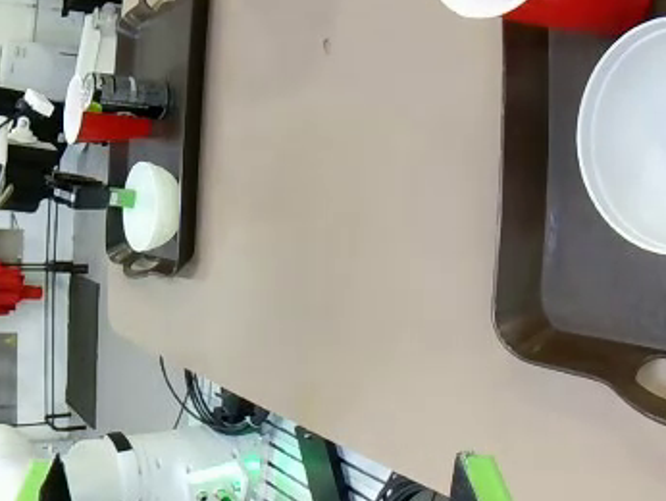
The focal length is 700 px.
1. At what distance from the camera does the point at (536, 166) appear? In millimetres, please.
429 mm
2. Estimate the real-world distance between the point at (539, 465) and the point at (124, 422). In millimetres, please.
3353 mm
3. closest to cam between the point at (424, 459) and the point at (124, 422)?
the point at (424, 459)
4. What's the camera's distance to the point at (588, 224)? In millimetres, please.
406 mm
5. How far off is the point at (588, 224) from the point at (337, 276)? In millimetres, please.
256 mm
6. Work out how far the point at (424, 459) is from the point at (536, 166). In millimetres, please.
234 mm
